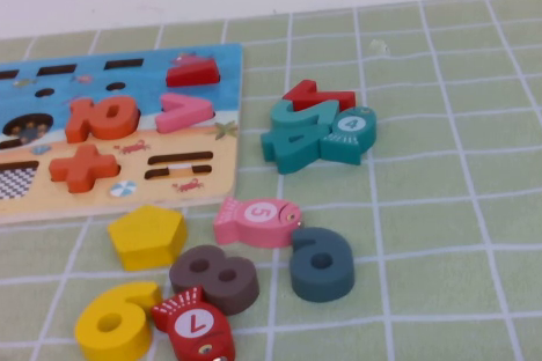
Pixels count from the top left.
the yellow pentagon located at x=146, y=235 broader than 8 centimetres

no

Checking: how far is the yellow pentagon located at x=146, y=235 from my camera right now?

about 31.6 centimetres

